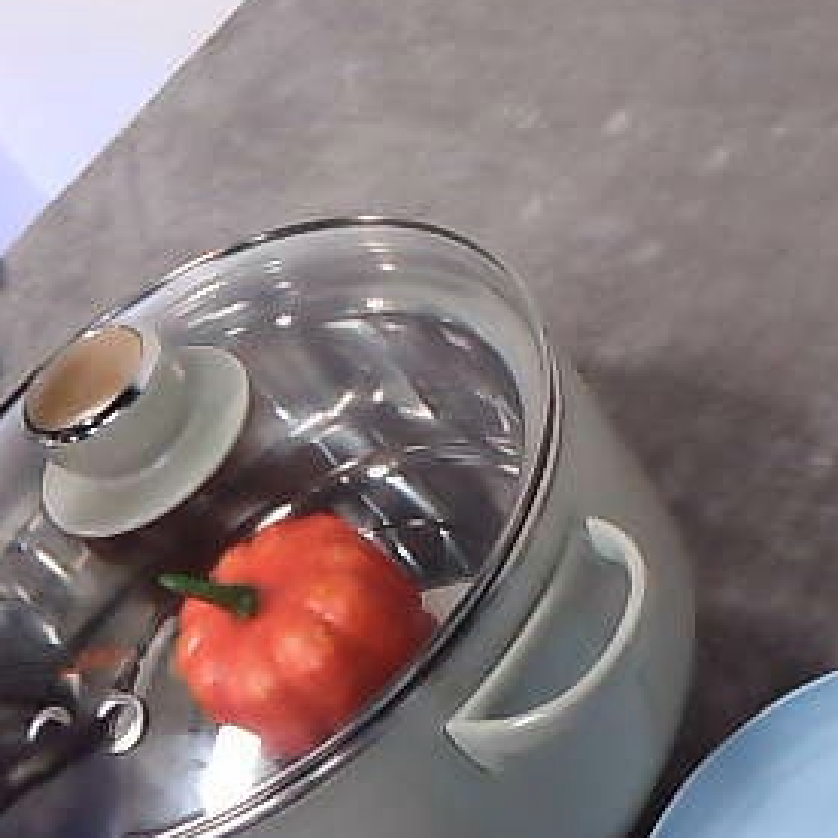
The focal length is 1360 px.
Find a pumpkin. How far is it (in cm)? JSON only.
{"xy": [299, 626], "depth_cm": 42.2}
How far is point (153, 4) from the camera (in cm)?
121.3
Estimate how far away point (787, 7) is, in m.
0.73
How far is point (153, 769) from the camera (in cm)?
46.5
